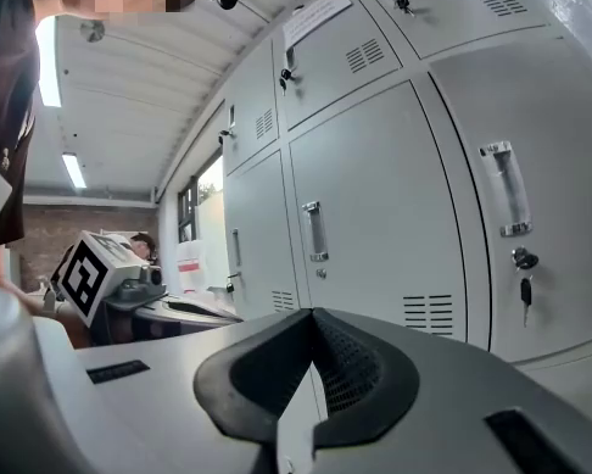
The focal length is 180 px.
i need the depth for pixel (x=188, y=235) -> Roughly 3.122 m from the viewpoint.
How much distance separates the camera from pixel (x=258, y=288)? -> Roughly 0.470 m.
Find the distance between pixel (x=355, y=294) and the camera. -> The depth is 0.289 m.
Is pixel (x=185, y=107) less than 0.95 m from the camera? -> No.
